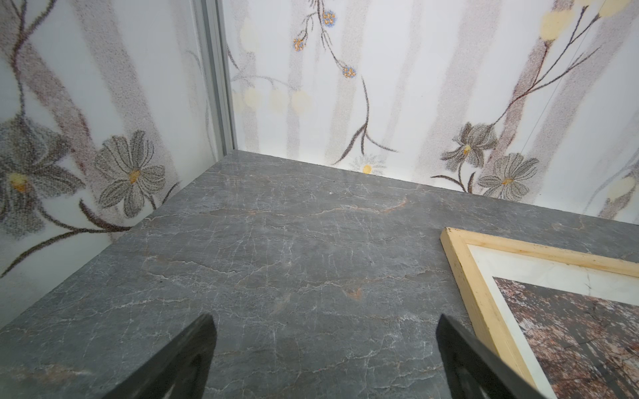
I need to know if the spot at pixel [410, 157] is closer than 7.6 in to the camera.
no

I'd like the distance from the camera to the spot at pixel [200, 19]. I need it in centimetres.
~37.0 cm

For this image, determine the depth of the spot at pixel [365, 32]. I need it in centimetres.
~37.9 cm

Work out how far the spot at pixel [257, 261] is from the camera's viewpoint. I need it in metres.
~0.257 m

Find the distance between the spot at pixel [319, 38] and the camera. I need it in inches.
~15.4 in

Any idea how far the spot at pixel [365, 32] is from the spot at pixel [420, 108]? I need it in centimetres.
~16.0 cm

